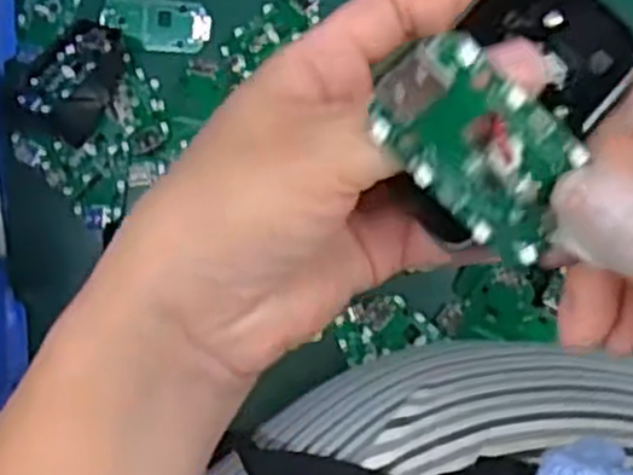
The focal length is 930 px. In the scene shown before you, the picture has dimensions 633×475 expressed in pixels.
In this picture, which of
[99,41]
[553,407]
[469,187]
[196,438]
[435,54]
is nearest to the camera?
[435,54]

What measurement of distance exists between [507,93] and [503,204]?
29 millimetres

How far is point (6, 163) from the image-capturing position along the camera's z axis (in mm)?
540

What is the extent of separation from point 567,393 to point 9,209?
1.126ft

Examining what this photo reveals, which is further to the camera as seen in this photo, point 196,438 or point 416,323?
point 416,323

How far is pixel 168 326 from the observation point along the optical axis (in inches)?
8.81

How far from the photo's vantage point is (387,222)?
0.26m

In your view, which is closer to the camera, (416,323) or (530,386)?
(530,386)

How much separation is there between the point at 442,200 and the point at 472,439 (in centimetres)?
14.7

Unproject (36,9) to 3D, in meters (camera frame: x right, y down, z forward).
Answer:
(-0.167, -0.137, 0.550)

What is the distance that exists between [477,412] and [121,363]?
0.533 ft

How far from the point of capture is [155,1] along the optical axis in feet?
1.82

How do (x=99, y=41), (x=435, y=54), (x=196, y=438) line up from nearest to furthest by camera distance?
(x=435, y=54) < (x=196, y=438) < (x=99, y=41)

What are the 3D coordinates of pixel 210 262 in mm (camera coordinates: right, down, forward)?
(-25, 6, 218)

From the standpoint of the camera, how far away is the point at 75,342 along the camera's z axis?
22.9cm

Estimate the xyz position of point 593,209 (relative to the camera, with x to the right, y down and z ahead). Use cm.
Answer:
(6.1, -0.6, 20.8)

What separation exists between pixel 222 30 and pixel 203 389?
0.35 meters

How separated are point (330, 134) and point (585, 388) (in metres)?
0.18

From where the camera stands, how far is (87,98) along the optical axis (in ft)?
1.71

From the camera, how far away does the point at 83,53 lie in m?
0.52

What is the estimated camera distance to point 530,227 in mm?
225

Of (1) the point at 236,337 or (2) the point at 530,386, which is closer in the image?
(1) the point at 236,337

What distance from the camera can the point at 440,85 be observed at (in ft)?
0.65
